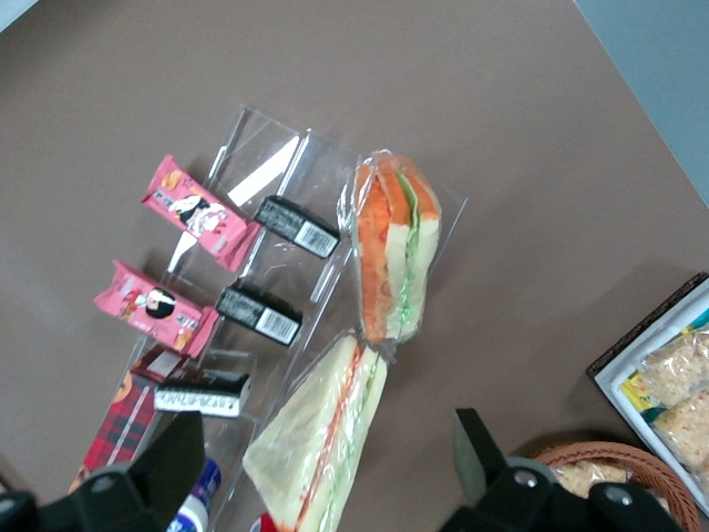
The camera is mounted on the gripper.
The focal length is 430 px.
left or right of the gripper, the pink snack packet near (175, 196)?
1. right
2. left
2. left
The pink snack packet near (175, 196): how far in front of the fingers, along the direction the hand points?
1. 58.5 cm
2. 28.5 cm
2. 28.5 cm
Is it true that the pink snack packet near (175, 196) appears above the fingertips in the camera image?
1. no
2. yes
2. yes
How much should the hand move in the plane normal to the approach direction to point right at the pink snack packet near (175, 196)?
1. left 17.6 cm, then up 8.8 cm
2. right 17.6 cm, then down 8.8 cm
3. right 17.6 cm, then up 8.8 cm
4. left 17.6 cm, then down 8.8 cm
1. left 17.6 cm, then up 8.8 cm
